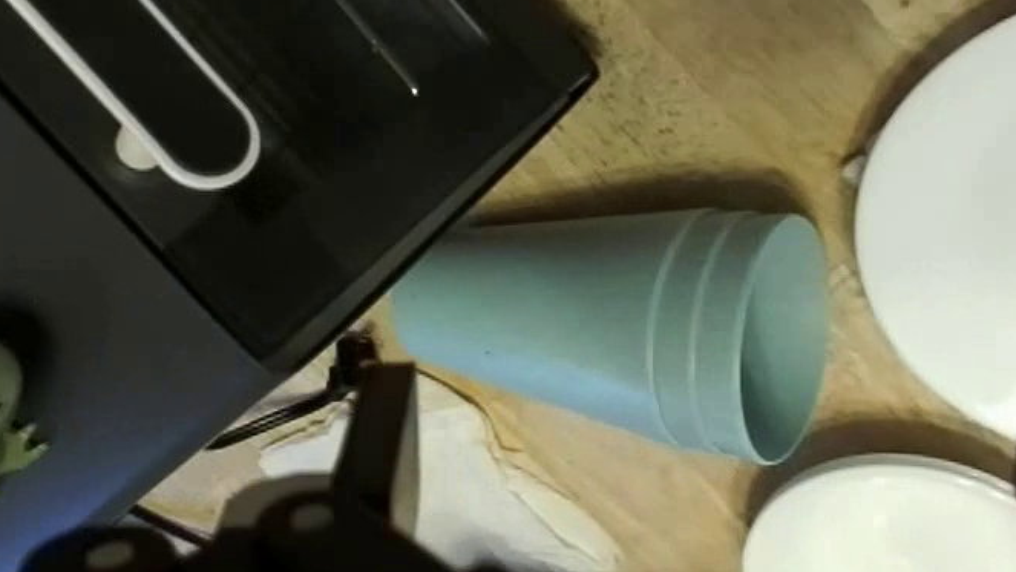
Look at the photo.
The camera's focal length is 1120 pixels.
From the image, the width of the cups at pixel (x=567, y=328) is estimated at 0.076 m.
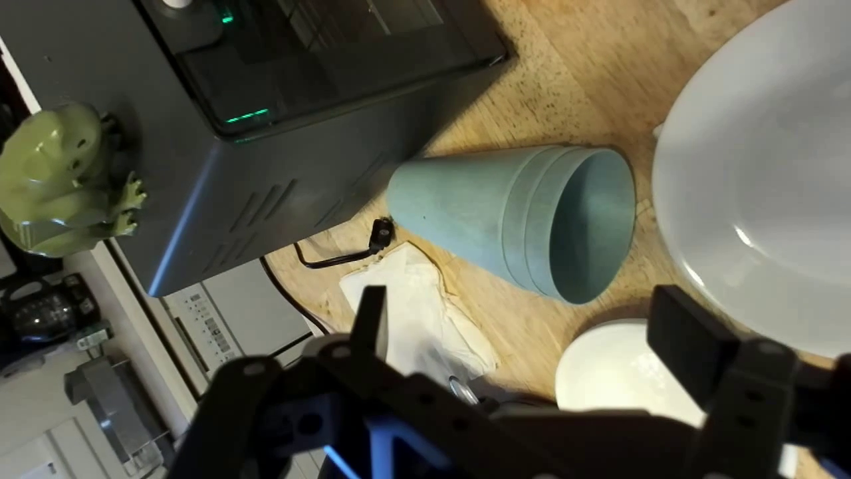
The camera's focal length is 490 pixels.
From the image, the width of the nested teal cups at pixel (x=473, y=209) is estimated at 0.079 m.
